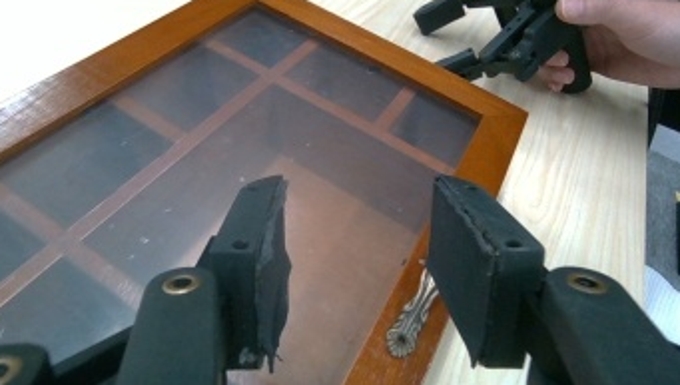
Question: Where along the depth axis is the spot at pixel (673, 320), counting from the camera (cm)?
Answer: About 30.2 cm.

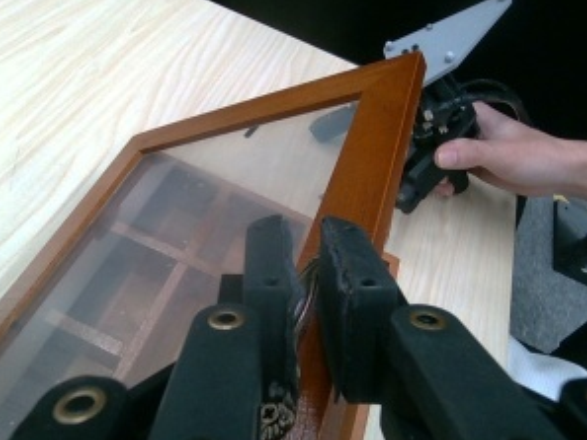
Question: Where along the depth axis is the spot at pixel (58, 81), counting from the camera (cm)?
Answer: About 37.4 cm.

